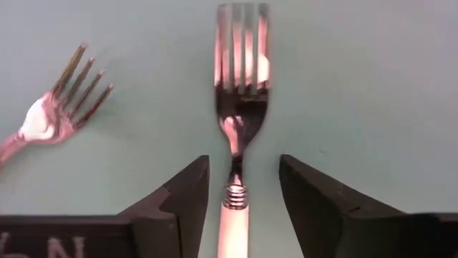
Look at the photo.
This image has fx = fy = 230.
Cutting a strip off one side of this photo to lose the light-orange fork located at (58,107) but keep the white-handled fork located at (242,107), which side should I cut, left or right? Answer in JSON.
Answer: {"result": "left"}
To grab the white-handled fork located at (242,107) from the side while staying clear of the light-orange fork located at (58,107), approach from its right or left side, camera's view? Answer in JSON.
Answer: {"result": "right"}
